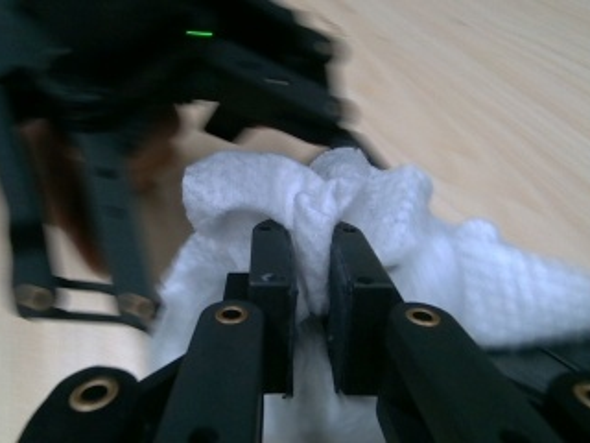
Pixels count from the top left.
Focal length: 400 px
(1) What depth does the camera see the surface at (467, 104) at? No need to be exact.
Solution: 9 inches from the camera.
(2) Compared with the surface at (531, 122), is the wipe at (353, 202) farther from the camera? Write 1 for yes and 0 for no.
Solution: 0
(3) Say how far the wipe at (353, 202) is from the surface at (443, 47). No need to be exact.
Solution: Approximately 9 inches.
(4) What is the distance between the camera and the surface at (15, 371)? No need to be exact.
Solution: The surface at (15, 371) sits about 5 inches away.
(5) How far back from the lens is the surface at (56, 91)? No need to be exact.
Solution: Its depth is about 4 inches.
